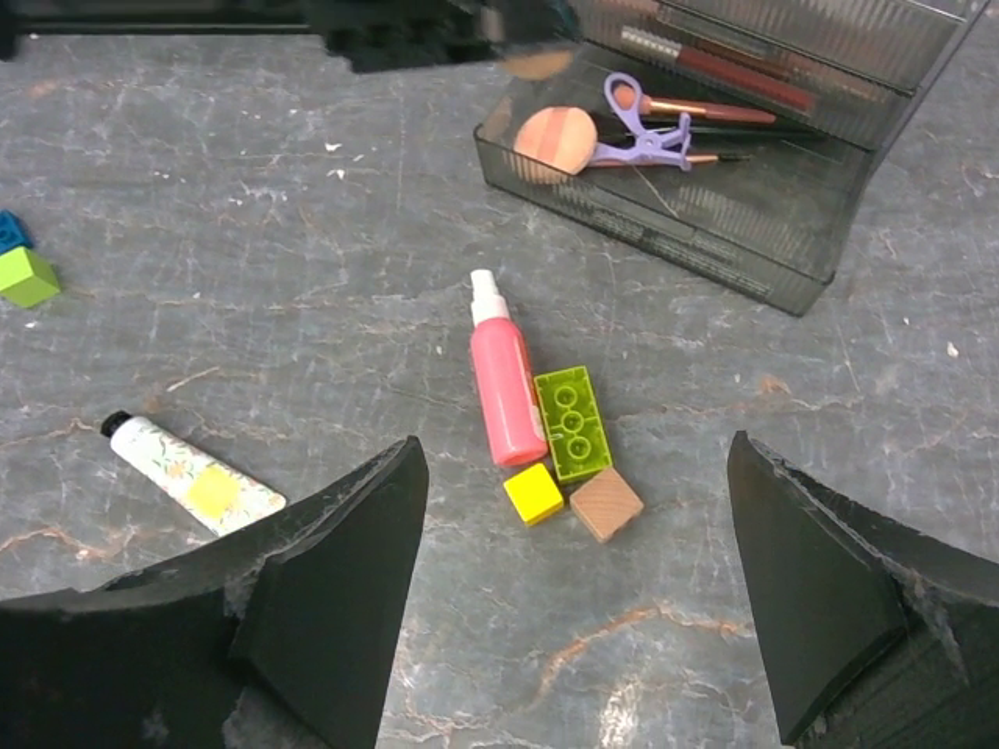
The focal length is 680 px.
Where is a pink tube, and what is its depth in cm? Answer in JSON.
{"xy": [515, 436], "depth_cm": 38.2}
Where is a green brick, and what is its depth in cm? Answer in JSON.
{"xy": [570, 414], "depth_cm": 39.7}
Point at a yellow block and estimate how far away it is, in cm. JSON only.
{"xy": [534, 492], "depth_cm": 37.6}
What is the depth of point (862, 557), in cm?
8.2
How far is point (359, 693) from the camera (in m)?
0.104
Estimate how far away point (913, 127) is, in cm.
50.0
